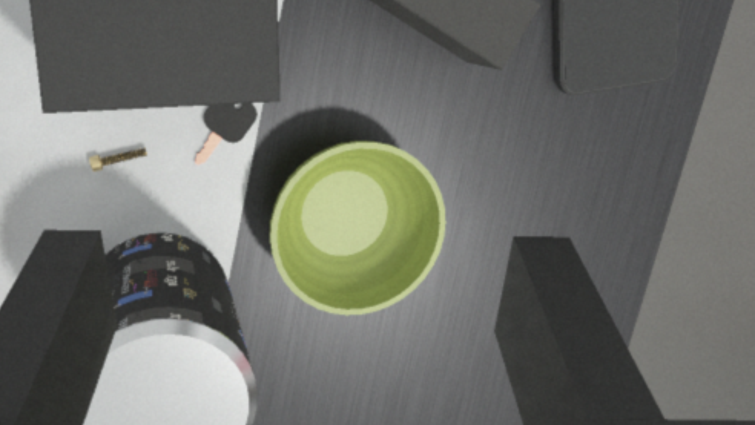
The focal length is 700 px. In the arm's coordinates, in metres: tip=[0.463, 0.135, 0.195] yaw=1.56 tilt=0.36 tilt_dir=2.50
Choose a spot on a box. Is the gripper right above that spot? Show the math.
Box: pixel (155, 43)
Spot straight below the gripper: (205, 96)
Offset right in the image ≈ -0.023 m
Offset up in the image ≈ 0.032 m
Image right, in the arm's axes = (cos(yaw), sin(yaw)) = (cos(1.56), sin(1.56)) = (0.011, 1.000)
Image up, in the arm's axes = (-sin(yaw), cos(yaw)) = (-1.000, 0.011)
Move = offset right × image right + offset up × image up = -0.023 × (0.011, 1.000) + 0.032 × (-1.000, 0.011) = (-0.032, -0.023) m
Target = tip + move = (0.463, 0.135) + (-0.032, -0.023) = (0.431, 0.112) m
Distance to move = √((-0.032)² + (-0.023)²) = 0.039 m
Lined up (within 0.02 m)? 0.039 ≥ 0.02, so no
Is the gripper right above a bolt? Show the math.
Bolt: pixel (115, 158)
Spot straight below the gripper: (205, 96)
Offset right in the image ≈ -0.044 m
Offset up in the image ≈ -0.029 m
Image right, in the arm's axes = (cos(yaw), sin(yaw)) = (cos(1.56), sin(1.56)) = (0.011, 1.000)
Image up, in the arm's axes = (-sin(yaw), cos(yaw)) = (-1.000, 0.011)
Move = offset right × image right + offset up × image up = -0.044 × (0.011, 1.000) + (-0.029) × (-1.000, 0.011) = (0.029, -0.044) m
Target = tip + move = (0.463, 0.135) + (0.029, -0.044) = (0.492, 0.091) m
Distance to move = √(0.029² + (-0.044)²) = 0.053 m
Lined up (within 0.02 m)? 0.053 ≥ 0.02, so no
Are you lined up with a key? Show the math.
Key: pixel (226, 126)
Spot straight below the gripper: (205, 96)
Offset right in the image ≈ 0.010 m
Offset up in the image ≈ -0.016 m
Image right, in the arm's axes = (cos(yaw), sin(yaw)) = (cos(1.56), sin(1.56)) = (0.011, 1.000)
Image up, in the arm's axes = (-sin(yaw), cos(yaw)) = (-1.000, 0.011)
Move = offset right × image right + offset up × image up = 0.010 × (0.011, 1.000) + (-0.016) × (-1.000, 0.011) = (0.016, 0.010) m
Target = tip + move = (0.463, 0.135) + (0.016, 0.010) = (0.479, 0.145) m
Distance to move = √(0.016² + 0.010²) = 0.019 m
Lined up (within 0.02 m)? 0.019 < 0.02, so yes
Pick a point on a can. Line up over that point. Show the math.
Can: pixel (169, 368)
Spot straight below the gripper: (205, 96)
Offset right in the image ≈ -0.023 m
Offset up in the image ≈ -0.087 m
Image right, in the arm's axes = (cos(yaw), sin(yaw)) = (cos(1.56), sin(1.56)) = (0.011, 1.000)
Image up, in the arm's axes = (-sin(yaw), cos(yaw)) = (-1.000, 0.011)
Move = offset right × image right + offset up × image up = -0.023 × (0.011, 1.000) + (-0.087) × (-1.000, 0.011) = (0.087, -0.024) m
Target = tip + move = (0.463, 0.135) + (0.087, -0.024) = (0.550, 0.111) m
Distance to move = √(0.087² + (-0.024)²) = 0.090 m
Lined up to begin with (within 0.02 m)? 0.090 ≥ 0.02, so no
